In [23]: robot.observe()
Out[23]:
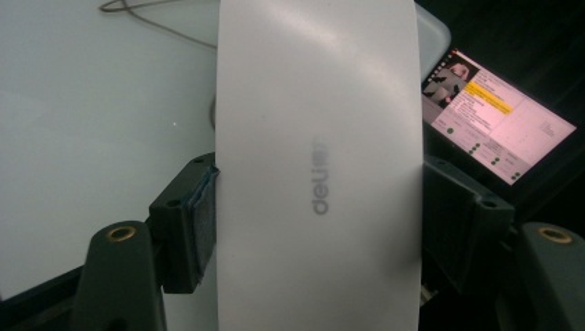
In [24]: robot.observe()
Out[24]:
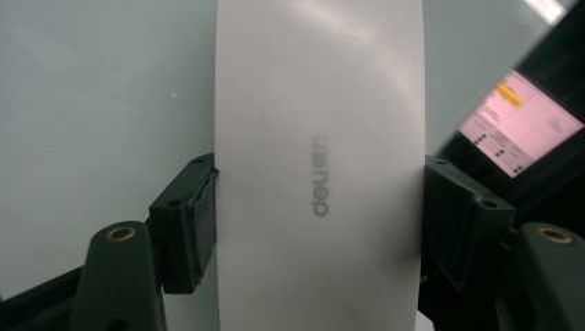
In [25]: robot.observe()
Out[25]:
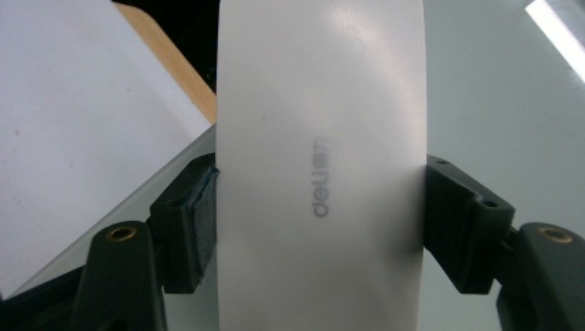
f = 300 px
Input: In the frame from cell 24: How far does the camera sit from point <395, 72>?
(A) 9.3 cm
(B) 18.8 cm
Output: (A) 9.3 cm
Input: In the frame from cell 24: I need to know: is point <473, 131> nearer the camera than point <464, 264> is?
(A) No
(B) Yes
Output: (A) No
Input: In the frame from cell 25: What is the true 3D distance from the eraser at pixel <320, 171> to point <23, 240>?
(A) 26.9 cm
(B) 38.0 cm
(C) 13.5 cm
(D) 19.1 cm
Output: (D) 19.1 cm
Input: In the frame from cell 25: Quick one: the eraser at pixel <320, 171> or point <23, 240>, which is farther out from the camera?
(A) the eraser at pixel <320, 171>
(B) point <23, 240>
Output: (B) point <23, 240>
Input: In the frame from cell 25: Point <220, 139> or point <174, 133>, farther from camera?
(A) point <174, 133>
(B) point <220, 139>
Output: (A) point <174, 133>
